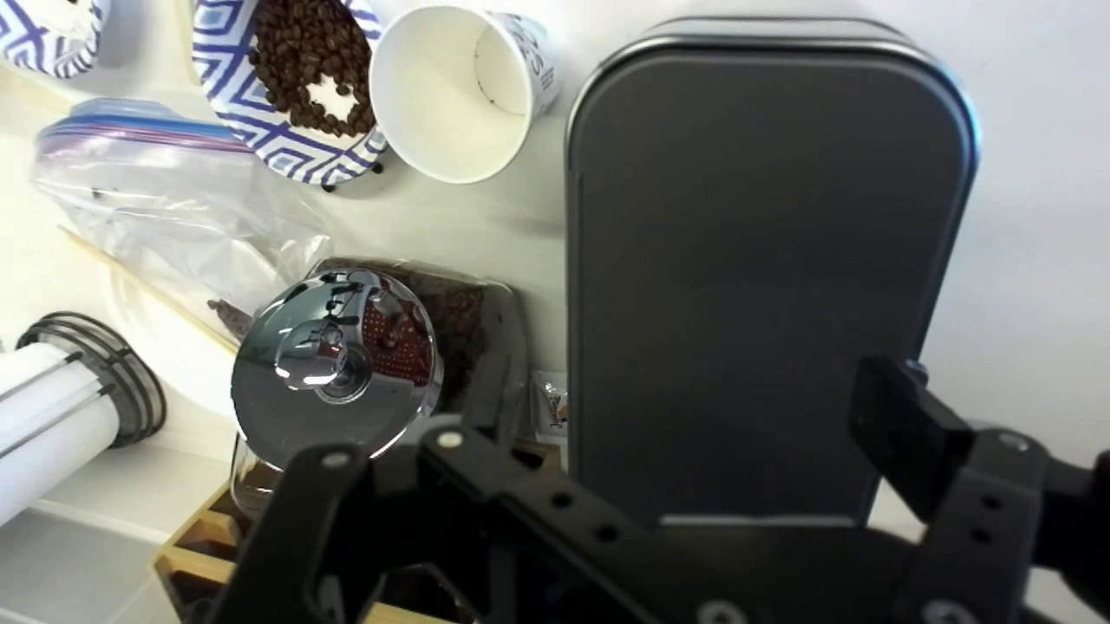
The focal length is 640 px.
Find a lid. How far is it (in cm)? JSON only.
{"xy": [336, 375], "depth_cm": 36.3}
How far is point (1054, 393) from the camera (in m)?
0.422
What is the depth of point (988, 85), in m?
0.350
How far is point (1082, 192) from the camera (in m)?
0.362
